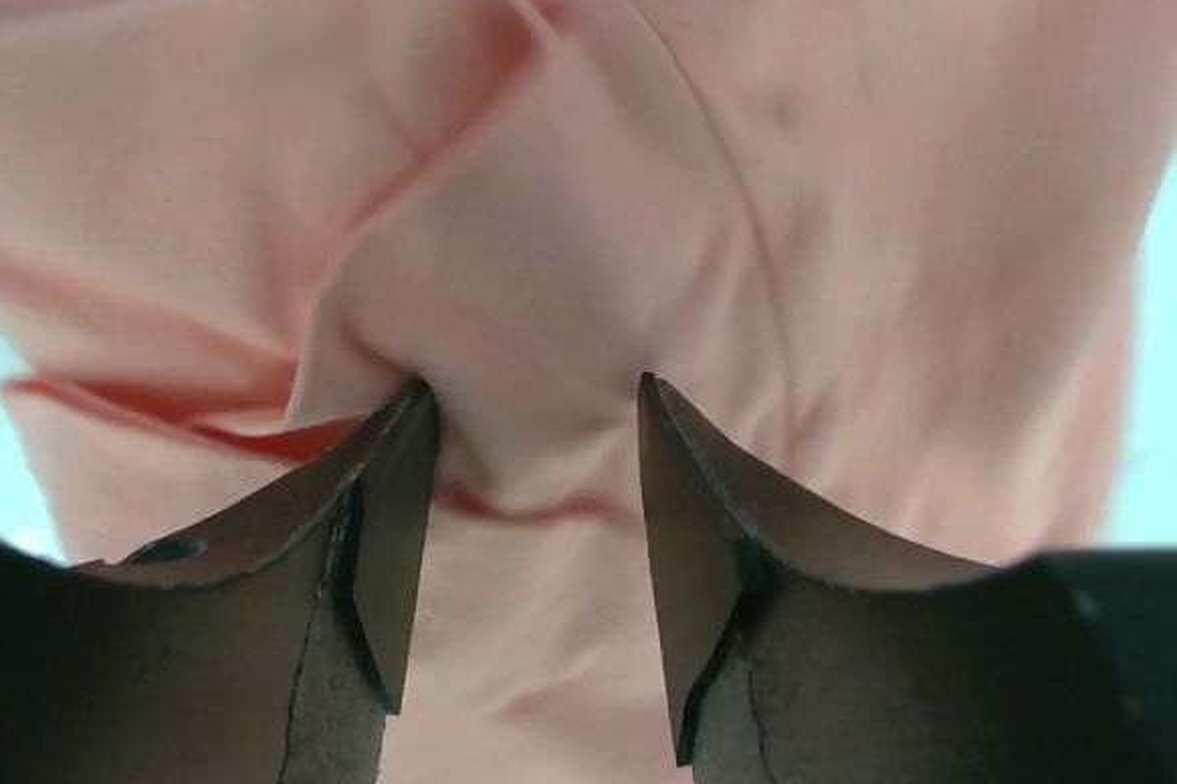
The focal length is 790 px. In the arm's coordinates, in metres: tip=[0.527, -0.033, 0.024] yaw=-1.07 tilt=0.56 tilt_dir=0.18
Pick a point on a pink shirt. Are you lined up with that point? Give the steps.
Pink shirt: at (285, 112)
Going straight down, the gripper lands at: (533, 401)
Offset right in the picture ≈ -0.039 m
Offset up in the picture ≈ 0.054 m
Picture right, in the arm's axes = (cos(yaw), sin(yaw)) = (cos(-1.07), sin(-1.07)) = (0.480, -0.877)
Picture up, in the arm's axes = (-sin(yaw), cos(yaw)) = (0.877, 0.480)
Move = offset right × picture right + offset up × picture up = -0.039 × (0.480, -0.877) + 0.054 × (0.877, 0.480) = (0.029, 0.060) m
Target = tip + move = (0.527, -0.033) + (0.029, 0.060) = (0.556, 0.027) m
Length of the move = √(0.029² + 0.060²) = 0.067 m
Lined up (within 0.02 m)? 0.067 ≥ 0.02, so no
